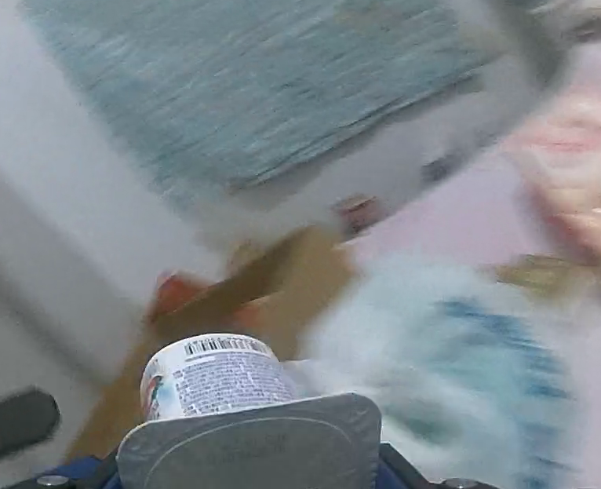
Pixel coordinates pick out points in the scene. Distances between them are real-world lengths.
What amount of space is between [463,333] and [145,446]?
0.764ft

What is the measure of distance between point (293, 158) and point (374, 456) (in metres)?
1.949

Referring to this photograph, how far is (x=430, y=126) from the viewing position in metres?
1.958

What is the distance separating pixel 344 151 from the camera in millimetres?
2014

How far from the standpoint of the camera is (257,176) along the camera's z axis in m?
2.072

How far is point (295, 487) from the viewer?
0.379 feet

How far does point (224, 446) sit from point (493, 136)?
2007 mm

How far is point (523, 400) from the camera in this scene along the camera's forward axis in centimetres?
26.1

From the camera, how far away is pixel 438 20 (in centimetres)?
180.2

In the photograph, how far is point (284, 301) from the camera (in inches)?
19.07

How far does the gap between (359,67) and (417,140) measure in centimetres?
31.7

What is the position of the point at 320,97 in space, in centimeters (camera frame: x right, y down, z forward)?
(7.2, -49.8, 194.2)

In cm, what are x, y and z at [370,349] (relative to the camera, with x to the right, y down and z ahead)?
(4.0, 5.9, 32.9)

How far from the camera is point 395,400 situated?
0.296 metres

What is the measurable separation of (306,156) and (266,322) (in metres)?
1.619

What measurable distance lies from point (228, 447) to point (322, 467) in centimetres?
2.1

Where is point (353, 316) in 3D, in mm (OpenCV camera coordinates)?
(33, 44, 359)

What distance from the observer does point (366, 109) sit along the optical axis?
1.944m
